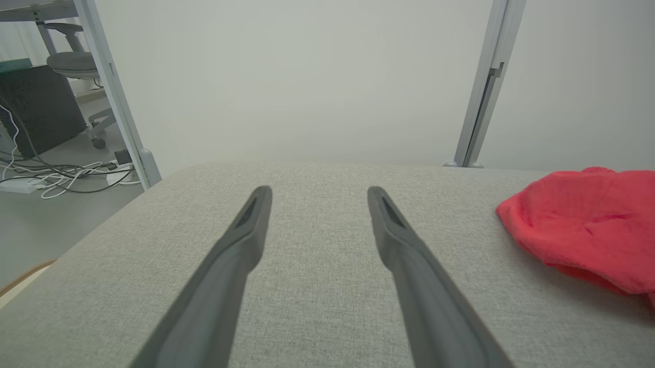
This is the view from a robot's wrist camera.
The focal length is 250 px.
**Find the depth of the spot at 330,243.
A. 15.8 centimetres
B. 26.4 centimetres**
B. 26.4 centimetres

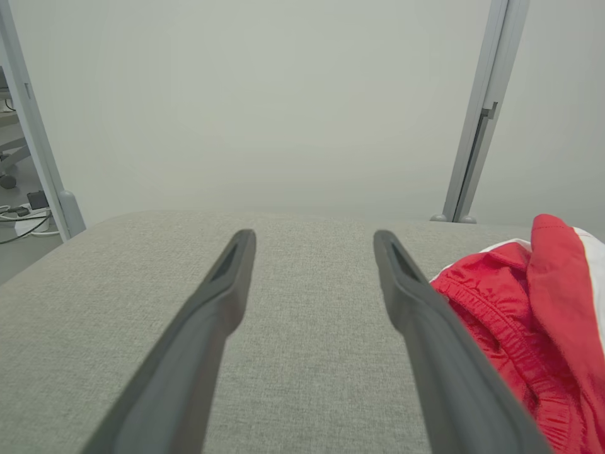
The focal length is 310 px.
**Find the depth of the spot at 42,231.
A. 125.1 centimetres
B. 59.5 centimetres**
A. 125.1 centimetres

